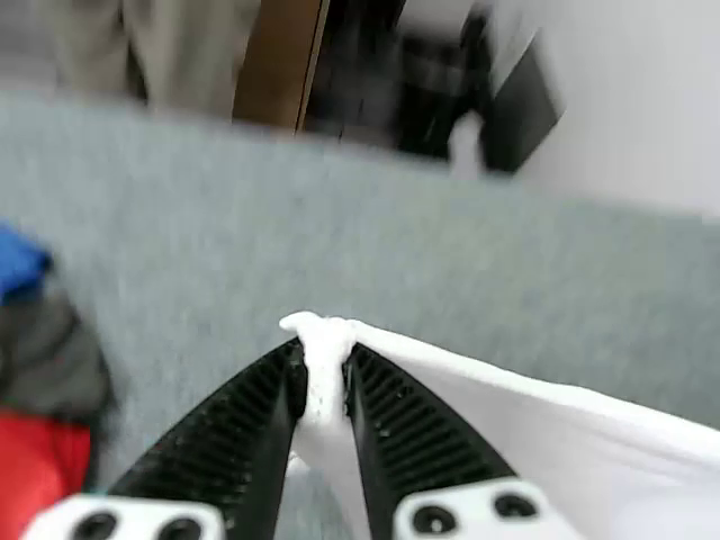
The spot at <177, 231> appears at a camera distance of 0.47 meters.
The spot at <127, 311> appears at a camera distance of 0.42 meters.
The spot at <491, 254> appears at a camera distance of 0.51 meters.
